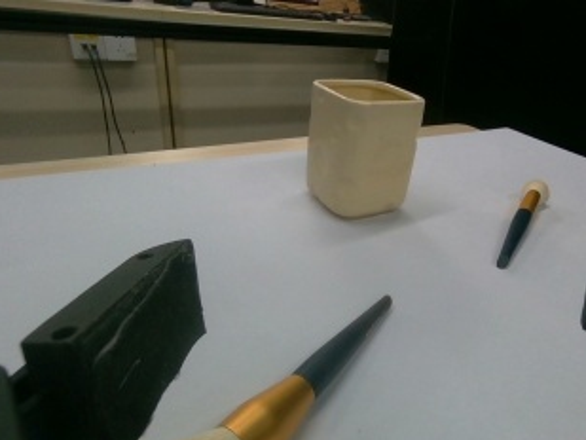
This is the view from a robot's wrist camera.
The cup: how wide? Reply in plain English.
From the image, the width of the cup is estimated at 9.7 cm.
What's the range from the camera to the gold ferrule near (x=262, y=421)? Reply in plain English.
Looking through the camera, the gold ferrule near (x=262, y=421) is about 16.6 cm away.
